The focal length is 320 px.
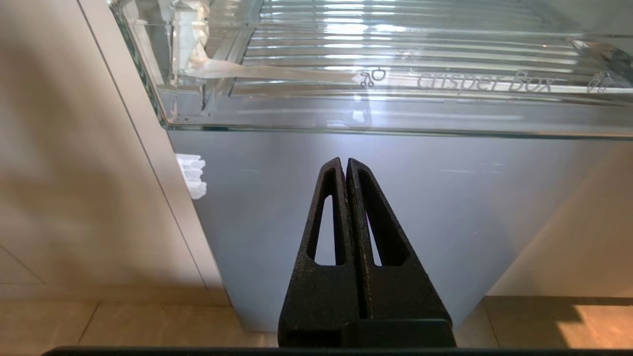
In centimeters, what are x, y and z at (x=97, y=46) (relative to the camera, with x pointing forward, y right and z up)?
(42.7, -29.9, 17.7)

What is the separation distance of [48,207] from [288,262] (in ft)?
1.722

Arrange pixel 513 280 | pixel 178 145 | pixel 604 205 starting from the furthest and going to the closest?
pixel 513 280 → pixel 604 205 → pixel 178 145

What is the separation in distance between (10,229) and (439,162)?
92.8 centimetres

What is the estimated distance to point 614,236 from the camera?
69.5cm

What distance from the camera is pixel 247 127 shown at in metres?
0.412

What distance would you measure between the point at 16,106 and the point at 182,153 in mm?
300

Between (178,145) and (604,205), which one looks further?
(604,205)

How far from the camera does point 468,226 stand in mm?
553

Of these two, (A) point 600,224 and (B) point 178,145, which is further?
(A) point 600,224

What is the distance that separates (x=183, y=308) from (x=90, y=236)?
380mm

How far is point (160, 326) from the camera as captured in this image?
947mm

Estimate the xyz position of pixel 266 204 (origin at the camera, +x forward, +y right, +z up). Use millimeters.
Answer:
(518, -83, -43)

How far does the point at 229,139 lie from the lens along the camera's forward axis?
0.428 m

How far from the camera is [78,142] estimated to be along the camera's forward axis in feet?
1.786

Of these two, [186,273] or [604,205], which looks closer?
[604,205]

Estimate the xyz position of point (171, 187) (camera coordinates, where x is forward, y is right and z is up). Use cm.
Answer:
(61.6, -28.5, -1.8)

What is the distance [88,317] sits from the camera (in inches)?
37.70

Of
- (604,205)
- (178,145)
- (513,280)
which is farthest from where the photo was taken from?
(513,280)

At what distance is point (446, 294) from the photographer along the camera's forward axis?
729mm

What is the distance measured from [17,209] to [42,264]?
24.2 centimetres

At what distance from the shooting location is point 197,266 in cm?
82.1

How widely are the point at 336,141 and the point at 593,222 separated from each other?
0.616 metres
